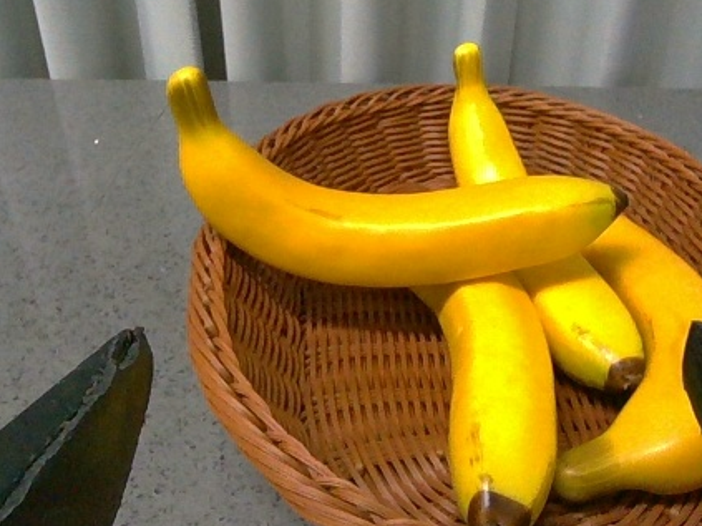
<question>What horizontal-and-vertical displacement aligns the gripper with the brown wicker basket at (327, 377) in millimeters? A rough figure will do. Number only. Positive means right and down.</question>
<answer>(-16, 148)</answer>
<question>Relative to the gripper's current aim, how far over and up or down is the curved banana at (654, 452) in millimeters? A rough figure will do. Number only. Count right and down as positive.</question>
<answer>(99, 122)</answer>
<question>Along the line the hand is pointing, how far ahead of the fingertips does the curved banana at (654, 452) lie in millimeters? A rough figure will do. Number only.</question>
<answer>76</answer>
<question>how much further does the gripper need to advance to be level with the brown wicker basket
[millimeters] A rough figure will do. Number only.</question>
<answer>137</answer>
